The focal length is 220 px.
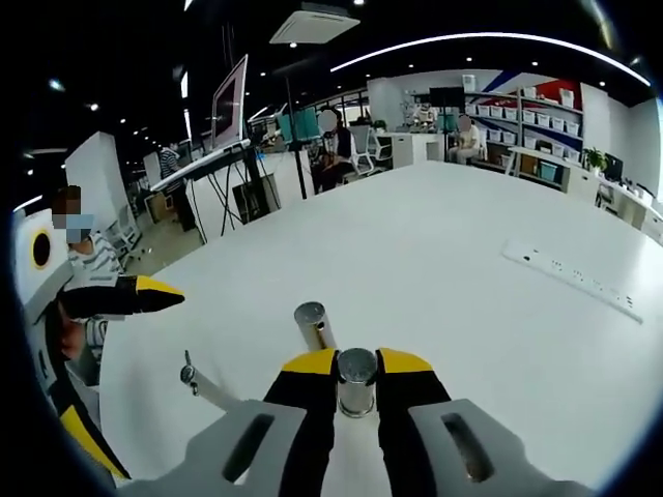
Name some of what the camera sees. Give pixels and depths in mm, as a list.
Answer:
- short metal pin [357,380]: 90 mm
- white table [445,250]: 280 mm
- taller metal pin [313,324]: 125 mm

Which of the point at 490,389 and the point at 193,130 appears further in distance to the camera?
the point at 193,130

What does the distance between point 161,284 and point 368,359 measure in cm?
17.4

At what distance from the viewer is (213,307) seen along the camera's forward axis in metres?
0.23

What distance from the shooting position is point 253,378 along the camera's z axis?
6.04 inches

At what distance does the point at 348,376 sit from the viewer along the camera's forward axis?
91 millimetres

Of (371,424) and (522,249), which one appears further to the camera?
(522,249)

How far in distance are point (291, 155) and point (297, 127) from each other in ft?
1.11

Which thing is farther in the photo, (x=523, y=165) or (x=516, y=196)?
(x=523, y=165)

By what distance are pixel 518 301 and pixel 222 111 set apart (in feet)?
2.58

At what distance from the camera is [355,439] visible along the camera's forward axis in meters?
0.11

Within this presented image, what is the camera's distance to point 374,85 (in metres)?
4.52

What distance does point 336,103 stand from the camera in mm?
4807

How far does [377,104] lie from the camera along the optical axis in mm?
4703

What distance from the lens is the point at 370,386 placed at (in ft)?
0.31

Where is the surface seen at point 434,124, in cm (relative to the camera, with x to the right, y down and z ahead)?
(165.3, -236.3, 328.3)

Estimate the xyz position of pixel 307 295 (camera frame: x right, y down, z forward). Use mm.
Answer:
(-41, 47, 239)

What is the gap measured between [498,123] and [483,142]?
0.90 metres
